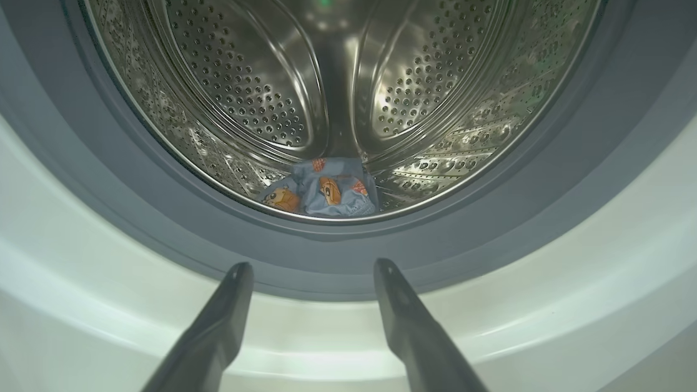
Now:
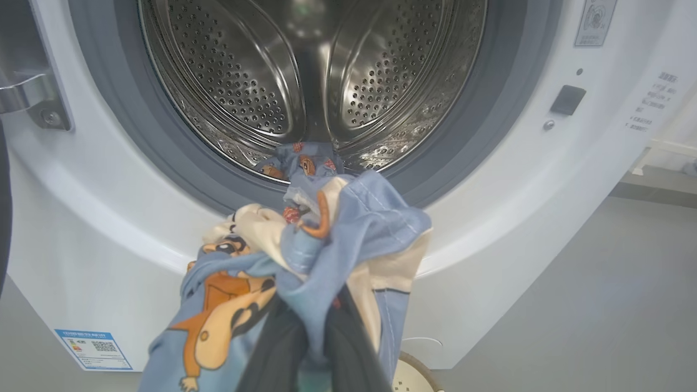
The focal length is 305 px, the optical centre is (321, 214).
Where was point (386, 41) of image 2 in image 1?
[427, 32]
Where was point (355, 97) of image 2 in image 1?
[387, 101]
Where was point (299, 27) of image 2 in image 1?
[321, 18]
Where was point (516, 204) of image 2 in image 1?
[652, 258]
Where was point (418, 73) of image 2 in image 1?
[467, 69]
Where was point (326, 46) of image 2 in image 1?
[353, 40]
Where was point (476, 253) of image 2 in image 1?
[582, 325]
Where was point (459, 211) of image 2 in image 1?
[562, 266]
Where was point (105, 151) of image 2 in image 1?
[22, 191]
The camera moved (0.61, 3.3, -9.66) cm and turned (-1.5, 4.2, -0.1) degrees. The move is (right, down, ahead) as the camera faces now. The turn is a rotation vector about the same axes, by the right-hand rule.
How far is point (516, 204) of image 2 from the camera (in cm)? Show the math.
In image 1: (652, 258)
Lens distortion: too large to triangulate
Depth ≈ 29.6 cm
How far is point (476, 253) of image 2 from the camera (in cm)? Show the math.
In image 1: (582, 325)
Lens distortion: too large to triangulate
Depth ≈ 32.4 cm
